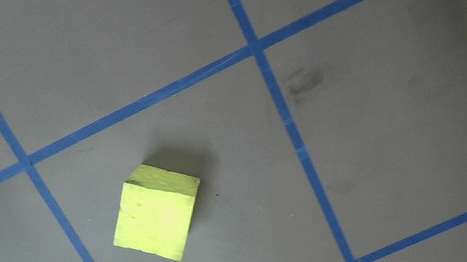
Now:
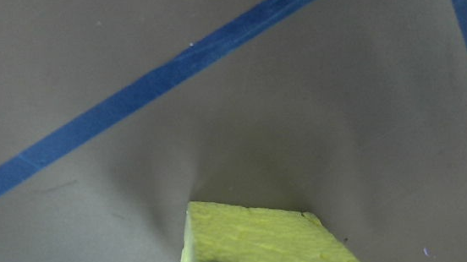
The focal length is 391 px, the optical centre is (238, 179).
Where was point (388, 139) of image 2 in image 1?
[237, 147]
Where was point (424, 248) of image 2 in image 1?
[259, 206]
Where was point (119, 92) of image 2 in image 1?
[114, 112]
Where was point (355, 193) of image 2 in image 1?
[221, 172]
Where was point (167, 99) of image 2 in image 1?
[134, 117]
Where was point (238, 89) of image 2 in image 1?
[165, 116]
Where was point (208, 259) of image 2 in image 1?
[131, 179]
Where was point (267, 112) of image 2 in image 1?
[178, 128]
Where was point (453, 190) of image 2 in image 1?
[274, 177]
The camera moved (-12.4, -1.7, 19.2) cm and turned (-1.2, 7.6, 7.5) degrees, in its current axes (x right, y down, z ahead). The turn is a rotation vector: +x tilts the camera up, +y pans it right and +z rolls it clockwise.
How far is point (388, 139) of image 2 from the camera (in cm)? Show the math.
In image 1: (237, 147)
Lens distortion: small
With the camera's turn undone = (237, 147) rotated by (1.2, -7.6, -7.5) degrees = (180, 142)
Parallax in x = 180 - 388 = -208 px
Pixels from centre = 180 - 238 = -58 px
Depth = (focal length · move right - pixels from centre · move ahead) / parallax = (391 · (-12.4) - (-58) · 19.2) / (-208) = (-4848.4 - (-1113.6)) / (-208) = -3734.8 / (-208) = 18.0 cm
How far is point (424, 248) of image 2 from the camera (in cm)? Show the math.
In image 1: (259, 206)
Lens distortion: small
With the camera's turn undone = (259, 206) rotated by (1.2, -7.6, -7.5) degrees = (210, 198)
Parallax in x = 210 - 424 = -214 px
Pixels from centre = 210 - 238 = -28 px
Depth = (focal length · move right - pixels from centre · move ahead) / parallax = (391 · (-12.4) - (-28) · 19.2) / (-214) = (-4848.4 - (-537.6)) / (-214) = -4310.8 / (-214) = 20.1 cm
